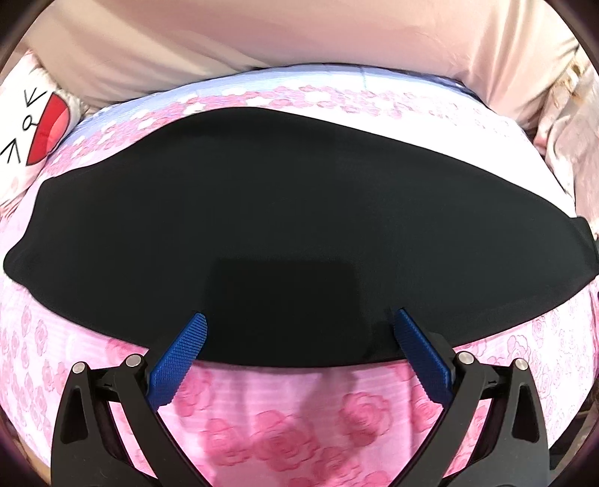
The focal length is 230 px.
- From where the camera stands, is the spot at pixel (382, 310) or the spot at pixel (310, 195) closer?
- The spot at pixel (382, 310)
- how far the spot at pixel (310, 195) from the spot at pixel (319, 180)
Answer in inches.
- 0.7 inches
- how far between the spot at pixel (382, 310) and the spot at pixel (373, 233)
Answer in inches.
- 2.1 inches
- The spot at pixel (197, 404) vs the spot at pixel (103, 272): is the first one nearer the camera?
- Yes
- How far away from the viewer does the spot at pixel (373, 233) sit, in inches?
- 6.0 inches
